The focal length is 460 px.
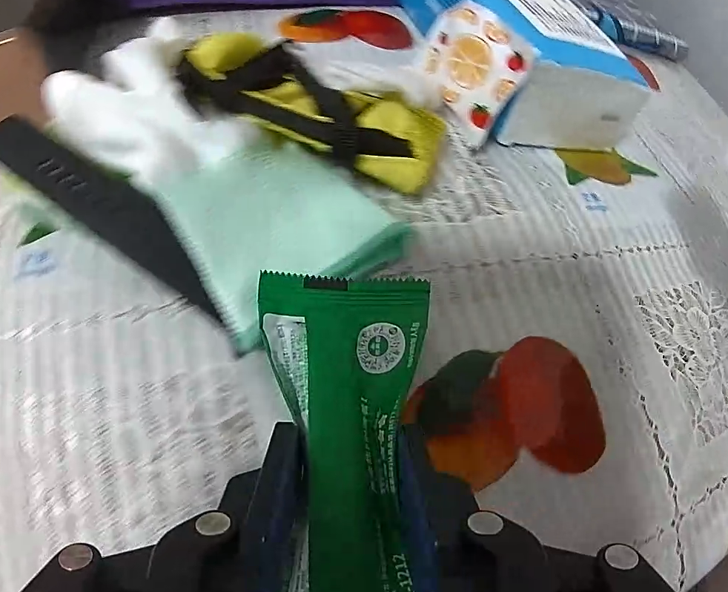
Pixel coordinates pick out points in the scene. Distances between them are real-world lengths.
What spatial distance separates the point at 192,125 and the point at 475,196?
0.389ft

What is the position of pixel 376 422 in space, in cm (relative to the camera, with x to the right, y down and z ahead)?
(0.3, 3.2, 11.1)

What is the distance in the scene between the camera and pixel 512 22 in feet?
0.579

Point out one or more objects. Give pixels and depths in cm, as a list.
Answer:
- black strap [102,199]: 12.7 cm
- small fruit-printed cube [471,66]: 19.1 cm

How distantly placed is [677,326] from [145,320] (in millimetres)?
226

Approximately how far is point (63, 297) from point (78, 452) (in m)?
0.056

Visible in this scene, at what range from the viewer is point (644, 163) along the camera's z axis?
0.789ft

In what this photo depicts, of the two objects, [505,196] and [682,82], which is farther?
[682,82]

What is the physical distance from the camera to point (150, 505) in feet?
0.369

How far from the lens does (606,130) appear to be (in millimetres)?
215

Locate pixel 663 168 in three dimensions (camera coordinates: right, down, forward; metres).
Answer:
(0.197, -0.086, 0.244)

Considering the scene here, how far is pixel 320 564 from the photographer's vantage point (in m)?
0.092

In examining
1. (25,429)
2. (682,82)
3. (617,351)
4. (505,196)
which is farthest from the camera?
(682,82)

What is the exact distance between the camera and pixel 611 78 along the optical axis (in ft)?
0.589

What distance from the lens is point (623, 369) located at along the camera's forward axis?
16.3 centimetres

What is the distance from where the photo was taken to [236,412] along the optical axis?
0.131m

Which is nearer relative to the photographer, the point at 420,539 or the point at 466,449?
the point at 420,539

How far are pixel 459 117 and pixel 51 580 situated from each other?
229mm
